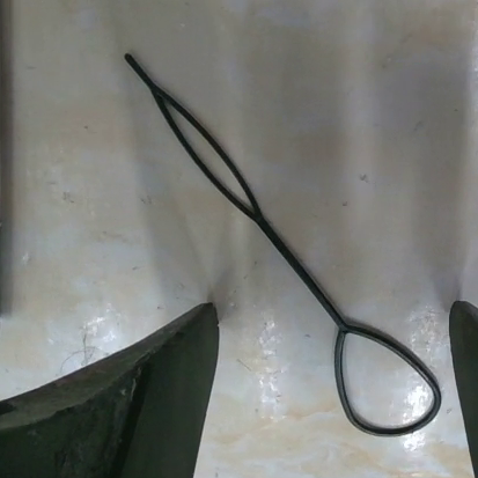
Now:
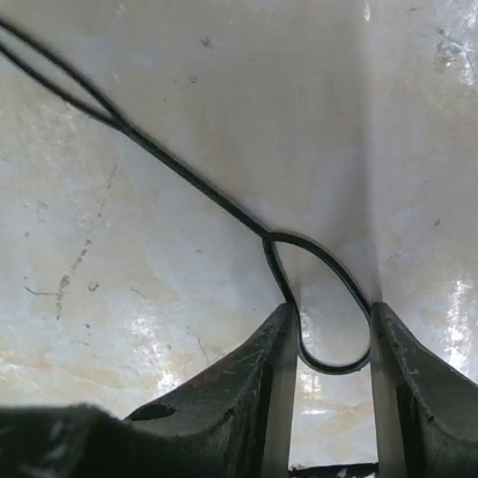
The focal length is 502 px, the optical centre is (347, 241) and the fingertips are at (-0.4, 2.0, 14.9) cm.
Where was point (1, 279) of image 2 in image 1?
[123, 342]
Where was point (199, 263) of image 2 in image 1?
[305, 345]
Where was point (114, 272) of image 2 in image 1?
[226, 345]
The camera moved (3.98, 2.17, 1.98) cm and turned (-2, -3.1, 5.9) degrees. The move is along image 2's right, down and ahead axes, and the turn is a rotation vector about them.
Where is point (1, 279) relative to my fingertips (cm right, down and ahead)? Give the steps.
Same point in image 1: (123, 342)
Lens distortion: small
Without the rotation = (123, 342) rotated by (2, 3.1, -5.9) degrees = (166, 342)
Parallax in x = 166 - 1 = 165 px
Pixels from centre = 166 - 347 = -181 px
Depth = (focal length * move right - pixels from centre * move ahead) / parallax = (502 * 3.98 - (-181) * 1.98) / 165 = (1997.96 - (-358.38)) / 165 = 2356.34 / 165 = 14.3 cm
Right of the camera = (x - centre x) * depth / focal length = (1 - 347) * 14.3 / 502 = -9.9 cm
Down from the camera = (y - centre y) * depth / focal length = (279 - 241) * 14.3 / 502 = 1.1 cm
From the fingertips = (right, down, depth) - fingertips = (-9.9, 1.1, 14.3) - (-0.4, 2.0, 14.9) = (-9.5, -0.9, -0.6) cm
Between the fingers? no
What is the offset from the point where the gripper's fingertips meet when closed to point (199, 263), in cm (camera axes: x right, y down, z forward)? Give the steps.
Same point in image 1: (305, 345)
Lens distortion: small
Without the rotation = (305, 345) rotated by (2, 3.1, -5.9) degrees = (342, 329)
Parallax in x = 342 - 199 = 143 px
Pixels from centre = 342 - 347 = -5 px
Depth = (focal length * move right - pixels from centre * move ahead) / parallax = (502 * 3.98 - (-5) * 1.98) / 143 = (1997.96 - (-9.9)) / 143 = 2007.86 / 143 = 14.0 cm
Right of the camera = (x - centre x) * depth / focal length = (199 - 347) * 14.0 / 502 = -4.1 cm
Down from the camera = (y - centre y) * depth / focal length = (263 - 241) * 14.0 / 502 = 0.6 cm
From the fingertips = (right, down, depth) - fingertips = (-4.1, 0.6, 14.0) - (-0.4, 2.0, 14.9) = (-3.7, -1.4, -0.9) cm
Between the fingers? maybe
